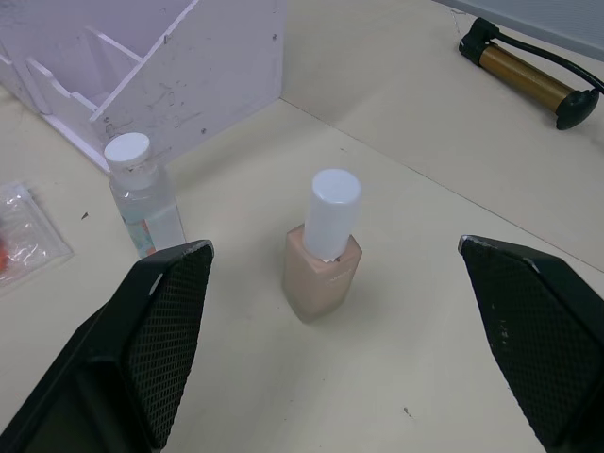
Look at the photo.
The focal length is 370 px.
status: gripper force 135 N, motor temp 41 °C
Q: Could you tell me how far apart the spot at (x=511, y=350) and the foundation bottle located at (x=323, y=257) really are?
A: ~0.120 metres.
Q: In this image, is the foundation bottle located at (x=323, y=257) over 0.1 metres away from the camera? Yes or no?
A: Yes.
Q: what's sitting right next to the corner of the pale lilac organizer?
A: a clear bottle with a white cap is next to it.
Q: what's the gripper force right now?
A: 135 N
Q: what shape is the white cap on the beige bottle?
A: it's a cylinder with a round, flat top.
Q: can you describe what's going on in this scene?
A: two dark gripper fingers are reaching over a cream-coloured surface, with a small beige bottle between them. a clear bottle, a pale lilac organizer and a clear plastic bag are over on the left. a small black and gold pump-like tool with a hose lies at the top right.
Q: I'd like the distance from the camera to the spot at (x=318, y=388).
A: ~0.214 metres.
